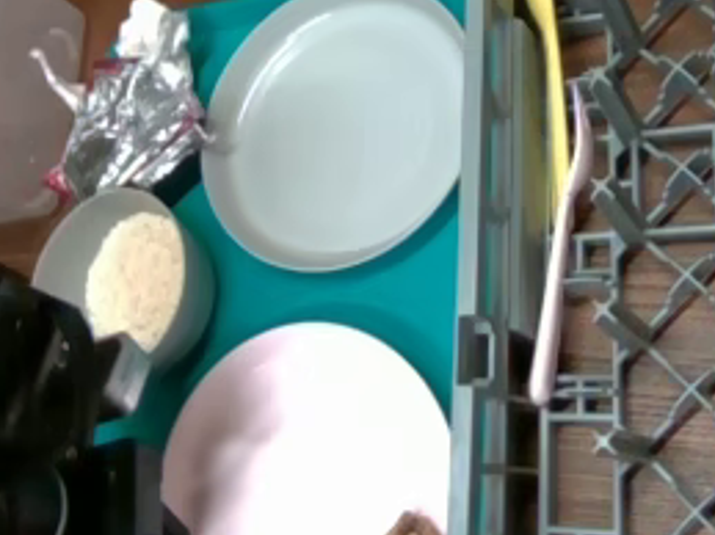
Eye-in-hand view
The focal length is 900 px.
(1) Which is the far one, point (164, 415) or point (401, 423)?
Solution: point (164, 415)
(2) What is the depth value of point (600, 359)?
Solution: roughly 43.7 cm
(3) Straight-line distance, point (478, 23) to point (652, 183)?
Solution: roughly 12.3 cm
